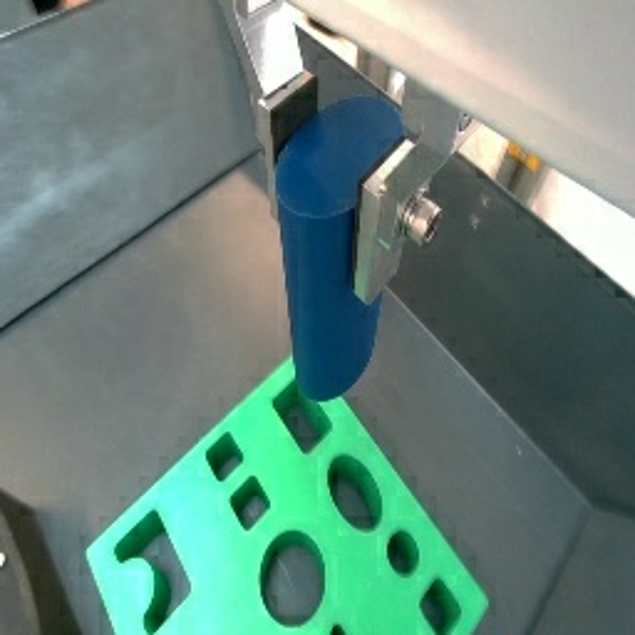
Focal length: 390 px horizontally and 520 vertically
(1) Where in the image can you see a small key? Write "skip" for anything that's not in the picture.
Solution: skip
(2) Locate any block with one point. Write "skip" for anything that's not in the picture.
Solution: (174, 509)
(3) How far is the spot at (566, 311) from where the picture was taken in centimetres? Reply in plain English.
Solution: Measured from the camera, the spot at (566, 311) is 33.9cm away.
